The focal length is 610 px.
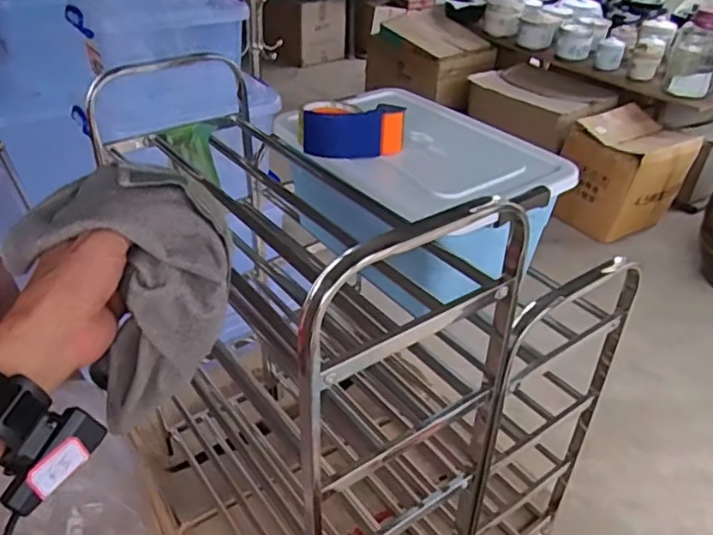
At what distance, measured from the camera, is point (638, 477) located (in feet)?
5.474

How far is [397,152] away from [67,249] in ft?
1.714

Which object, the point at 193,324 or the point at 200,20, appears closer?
the point at 193,324

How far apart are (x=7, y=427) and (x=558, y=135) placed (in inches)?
99.40

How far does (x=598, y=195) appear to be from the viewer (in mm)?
2483

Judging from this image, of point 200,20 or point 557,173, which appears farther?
point 200,20

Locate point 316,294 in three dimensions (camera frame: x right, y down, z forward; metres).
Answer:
(-0.031, 0.021, 0.467)

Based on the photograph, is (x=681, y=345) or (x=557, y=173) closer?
(x=557, y=173)

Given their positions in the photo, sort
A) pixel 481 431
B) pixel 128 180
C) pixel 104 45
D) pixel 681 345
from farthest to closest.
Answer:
pixel 681 345 → pixel 104 45 → pixel 481 431 → pixel 128 180

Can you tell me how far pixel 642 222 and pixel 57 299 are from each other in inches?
103.59

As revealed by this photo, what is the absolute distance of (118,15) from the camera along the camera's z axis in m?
1.176

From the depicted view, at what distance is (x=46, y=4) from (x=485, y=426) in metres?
1.690

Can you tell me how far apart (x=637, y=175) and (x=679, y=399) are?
93.7cm

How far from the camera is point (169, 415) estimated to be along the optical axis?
4.064 ft

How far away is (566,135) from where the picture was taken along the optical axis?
2.539m

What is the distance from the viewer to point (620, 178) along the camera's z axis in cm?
241.2

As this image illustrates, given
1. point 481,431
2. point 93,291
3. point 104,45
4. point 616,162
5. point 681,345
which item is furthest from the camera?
point 616,162

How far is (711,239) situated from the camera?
222.6 cm

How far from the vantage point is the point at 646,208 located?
254.6cm

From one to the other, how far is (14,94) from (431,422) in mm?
1728

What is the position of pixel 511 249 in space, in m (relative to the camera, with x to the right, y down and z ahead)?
(0.152, -0.018, 0.603)

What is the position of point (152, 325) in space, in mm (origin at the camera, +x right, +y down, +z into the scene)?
(-146, 41, 427)

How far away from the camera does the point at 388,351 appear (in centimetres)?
55.1
